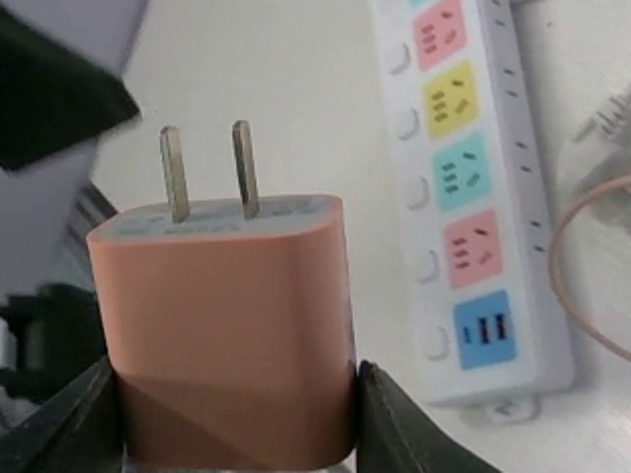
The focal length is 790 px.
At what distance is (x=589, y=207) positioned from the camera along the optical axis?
39.2cm

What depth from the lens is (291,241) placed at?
0.394ft

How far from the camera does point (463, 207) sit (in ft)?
1.35

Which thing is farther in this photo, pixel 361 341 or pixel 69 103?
pixel 361 341

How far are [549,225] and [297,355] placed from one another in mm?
300

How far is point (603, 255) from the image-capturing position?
1.252 feet

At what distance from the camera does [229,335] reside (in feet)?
0.41

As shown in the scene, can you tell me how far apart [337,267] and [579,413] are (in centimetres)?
28.8

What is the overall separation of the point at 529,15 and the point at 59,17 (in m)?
0.52

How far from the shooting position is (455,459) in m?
0.10

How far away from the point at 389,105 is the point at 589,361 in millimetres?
183

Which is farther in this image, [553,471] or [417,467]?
[553,471]

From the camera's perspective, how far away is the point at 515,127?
1.336 ft

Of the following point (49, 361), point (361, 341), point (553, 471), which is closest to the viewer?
point (553, 471)

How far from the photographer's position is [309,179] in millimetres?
563

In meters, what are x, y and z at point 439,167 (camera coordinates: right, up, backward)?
(0.065, 0.036, -0.426)

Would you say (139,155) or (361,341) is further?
(139,155)

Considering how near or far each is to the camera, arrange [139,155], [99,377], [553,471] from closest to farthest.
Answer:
[99,377]
[553,471]
[139,155]

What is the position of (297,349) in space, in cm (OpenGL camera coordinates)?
(-0.3, -1.8, -12.4)

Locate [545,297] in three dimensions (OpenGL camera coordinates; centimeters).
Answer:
(10.8, -2.9, -37.8)

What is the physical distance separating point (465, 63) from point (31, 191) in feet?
1.87

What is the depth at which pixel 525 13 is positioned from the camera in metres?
0.44

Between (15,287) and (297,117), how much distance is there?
1.501ft
